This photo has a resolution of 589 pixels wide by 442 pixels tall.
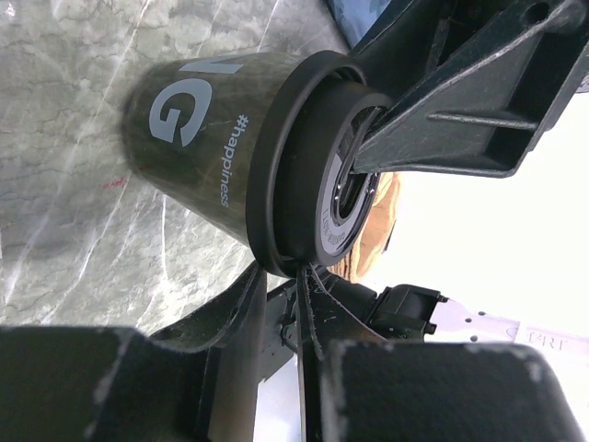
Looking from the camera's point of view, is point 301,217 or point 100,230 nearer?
point 301,217

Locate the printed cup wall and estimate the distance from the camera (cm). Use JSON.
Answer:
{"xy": [212, 157], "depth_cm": 12.6}

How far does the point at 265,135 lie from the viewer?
10.9 cm

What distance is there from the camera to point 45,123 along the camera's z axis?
5.44 inches

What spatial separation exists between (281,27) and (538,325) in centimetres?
36.1

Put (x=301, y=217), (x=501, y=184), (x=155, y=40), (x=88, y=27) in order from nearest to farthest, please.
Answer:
(x=301, y=217) < (x=88, y=27) < (x=155, y=40) < (x=501, y=184)

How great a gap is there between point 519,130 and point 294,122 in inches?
3.89

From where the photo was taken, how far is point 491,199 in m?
0.619

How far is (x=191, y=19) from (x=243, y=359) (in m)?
0.163

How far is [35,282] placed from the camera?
0.158m

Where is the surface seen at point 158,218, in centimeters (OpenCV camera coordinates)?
(-7.6, -0.3, 20.4)

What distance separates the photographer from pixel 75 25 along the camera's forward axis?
0.441 feet

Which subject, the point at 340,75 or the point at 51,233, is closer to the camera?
the point at 340,75

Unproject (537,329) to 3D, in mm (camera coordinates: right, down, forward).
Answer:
(241, 104, 350)

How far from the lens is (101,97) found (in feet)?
0.499

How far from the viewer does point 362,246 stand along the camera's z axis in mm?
379

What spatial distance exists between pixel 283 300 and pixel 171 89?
28.3cm

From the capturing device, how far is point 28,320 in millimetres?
161
